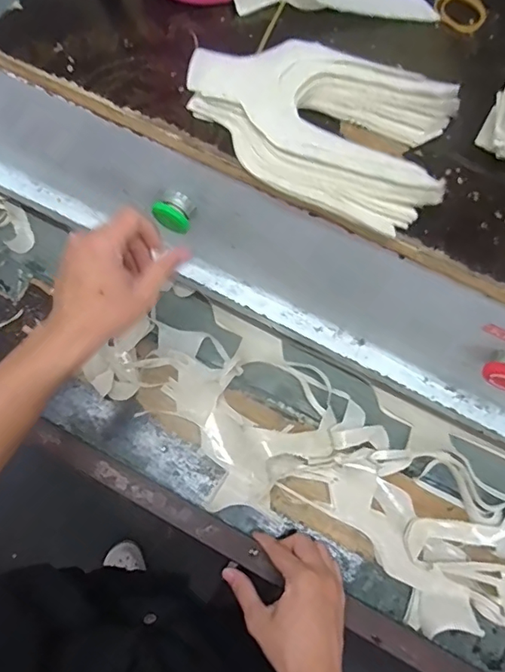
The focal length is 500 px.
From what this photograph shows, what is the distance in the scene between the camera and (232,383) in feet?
2.018

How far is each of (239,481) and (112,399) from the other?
0.591 ft

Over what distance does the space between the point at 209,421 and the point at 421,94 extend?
15.50 inches

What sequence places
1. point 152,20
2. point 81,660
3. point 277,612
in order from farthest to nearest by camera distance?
point 277,612 > point 152,20 > point 81,660

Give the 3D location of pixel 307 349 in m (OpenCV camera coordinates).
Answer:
(0.065, 0.016, 0.599)

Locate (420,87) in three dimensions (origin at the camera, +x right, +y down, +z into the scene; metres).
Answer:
(0.125, -0.185, 0.372)

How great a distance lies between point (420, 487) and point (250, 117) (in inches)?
17.92

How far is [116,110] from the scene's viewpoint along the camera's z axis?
1.243 feet

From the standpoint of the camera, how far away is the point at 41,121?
69.8 cm

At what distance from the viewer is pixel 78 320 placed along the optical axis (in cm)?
40.9

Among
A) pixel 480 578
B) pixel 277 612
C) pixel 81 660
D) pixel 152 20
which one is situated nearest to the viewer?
pixel 81 660

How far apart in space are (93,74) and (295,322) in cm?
31.2

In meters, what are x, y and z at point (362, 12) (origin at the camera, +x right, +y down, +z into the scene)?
(0.092, -0.271, 0.416)

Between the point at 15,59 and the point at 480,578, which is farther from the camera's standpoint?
the point at 480,578

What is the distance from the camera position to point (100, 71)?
15.28 inches

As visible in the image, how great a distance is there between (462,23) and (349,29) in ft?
0.319

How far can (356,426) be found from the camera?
58.4cm

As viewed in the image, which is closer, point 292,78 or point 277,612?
point 292,78

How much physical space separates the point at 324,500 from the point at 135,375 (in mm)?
264

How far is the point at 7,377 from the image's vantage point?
0.400 m

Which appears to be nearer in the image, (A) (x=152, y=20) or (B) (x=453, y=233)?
(B) (x=453, y=233)

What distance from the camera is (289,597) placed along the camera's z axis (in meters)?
0.465

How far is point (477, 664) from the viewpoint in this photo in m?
0.532
